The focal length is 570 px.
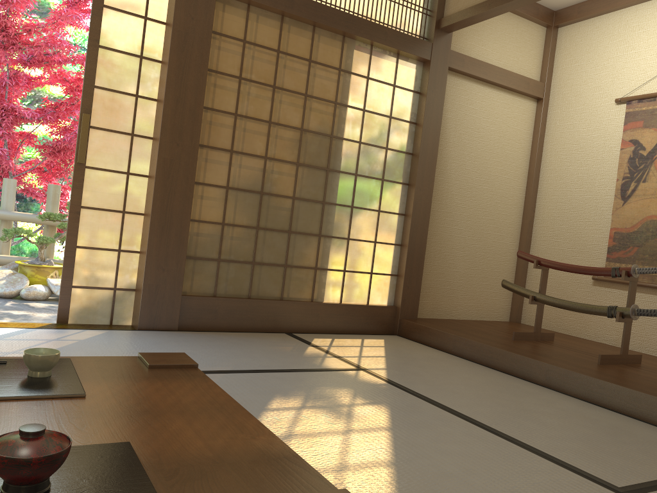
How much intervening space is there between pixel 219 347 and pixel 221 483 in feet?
8.32

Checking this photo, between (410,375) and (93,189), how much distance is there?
7.37 feet

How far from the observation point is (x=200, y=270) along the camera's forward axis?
151 inches

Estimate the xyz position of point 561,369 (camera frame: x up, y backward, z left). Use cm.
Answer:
(-71, -329, -135)

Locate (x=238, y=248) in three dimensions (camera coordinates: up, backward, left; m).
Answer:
(-0.01, -3.96, 0.63)

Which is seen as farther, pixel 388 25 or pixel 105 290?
pixel 388 25

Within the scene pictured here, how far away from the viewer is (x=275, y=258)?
4.11 m

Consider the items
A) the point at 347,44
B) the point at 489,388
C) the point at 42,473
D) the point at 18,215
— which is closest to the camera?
the point at 42,473

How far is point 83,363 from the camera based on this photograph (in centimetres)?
141

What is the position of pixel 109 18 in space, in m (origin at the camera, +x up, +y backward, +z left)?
(1.42, -3.54, 1.36)

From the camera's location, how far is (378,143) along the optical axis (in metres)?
4.48

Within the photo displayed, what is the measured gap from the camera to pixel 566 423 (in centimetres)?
262

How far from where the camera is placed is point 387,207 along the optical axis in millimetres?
4570

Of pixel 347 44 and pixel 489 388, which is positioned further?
pixel 347 44

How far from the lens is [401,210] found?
4647mm

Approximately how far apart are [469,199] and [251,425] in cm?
418

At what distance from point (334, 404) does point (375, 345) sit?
154cm

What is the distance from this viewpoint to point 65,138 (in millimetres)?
5928

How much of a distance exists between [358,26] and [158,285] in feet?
7.74

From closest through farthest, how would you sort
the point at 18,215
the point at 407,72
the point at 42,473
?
the point at 42,473 → the point at 407,72 → the point at 18,215

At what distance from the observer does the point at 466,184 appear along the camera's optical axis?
16.3 feet

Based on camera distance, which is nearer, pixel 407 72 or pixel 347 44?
pixel 347 44

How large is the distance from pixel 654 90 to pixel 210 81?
3.39 m
